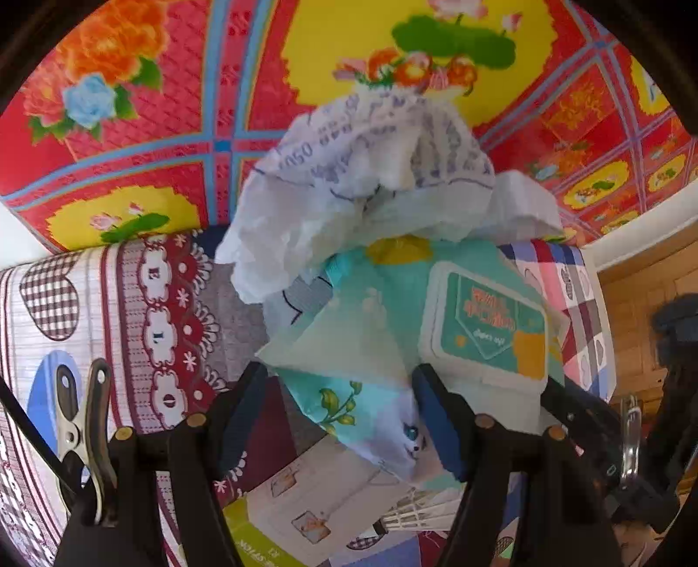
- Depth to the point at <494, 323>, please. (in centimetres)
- 12.2 cm
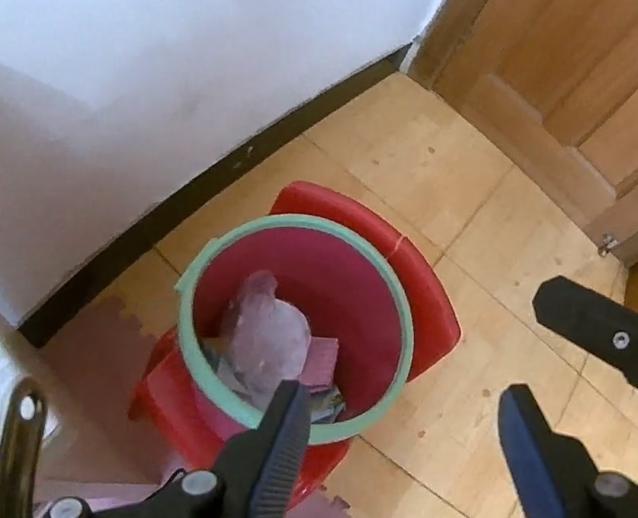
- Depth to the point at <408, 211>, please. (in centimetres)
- 120.4 cm
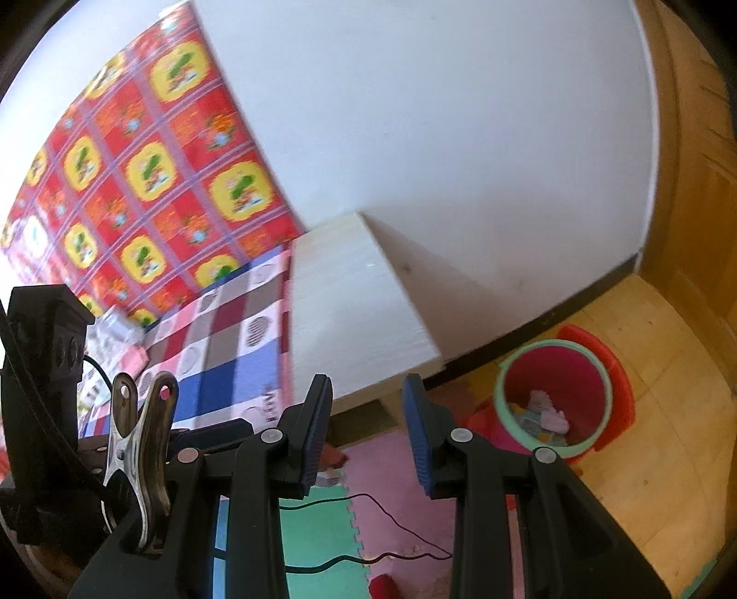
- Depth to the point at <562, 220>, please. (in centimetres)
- 68.7 cm
